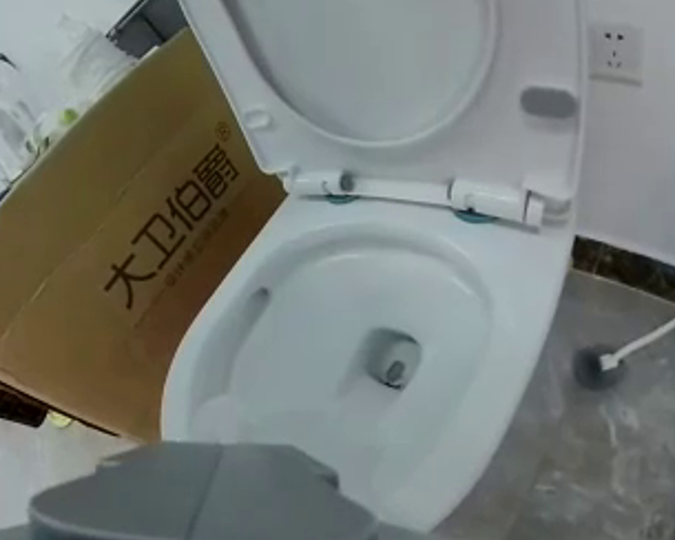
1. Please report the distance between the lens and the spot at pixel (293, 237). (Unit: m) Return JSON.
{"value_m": 0.452}
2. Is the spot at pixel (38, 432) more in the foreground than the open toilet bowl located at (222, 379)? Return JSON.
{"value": false}
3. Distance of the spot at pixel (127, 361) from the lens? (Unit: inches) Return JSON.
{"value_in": 19.5}
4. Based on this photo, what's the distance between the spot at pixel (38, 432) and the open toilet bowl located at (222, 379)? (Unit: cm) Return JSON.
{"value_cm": 120.5}
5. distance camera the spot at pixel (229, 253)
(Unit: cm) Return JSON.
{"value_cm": 66.0}
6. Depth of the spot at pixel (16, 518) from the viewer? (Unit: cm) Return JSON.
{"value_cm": 60.0}
